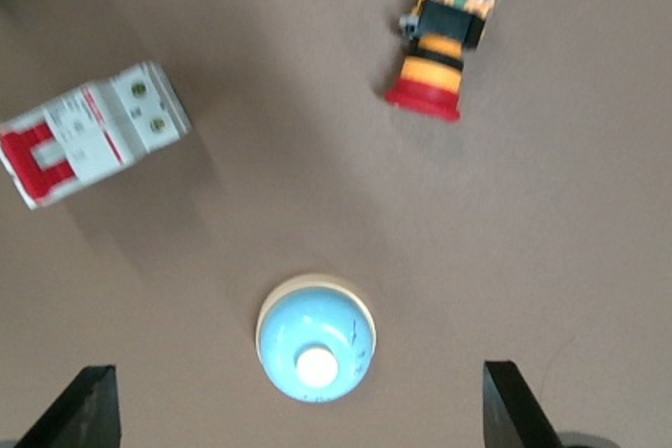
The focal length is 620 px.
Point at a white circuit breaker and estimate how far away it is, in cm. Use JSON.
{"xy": [90, 133], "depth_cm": 25.3}
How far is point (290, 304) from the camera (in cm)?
31.2
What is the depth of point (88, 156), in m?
0.254
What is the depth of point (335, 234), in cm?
33.3
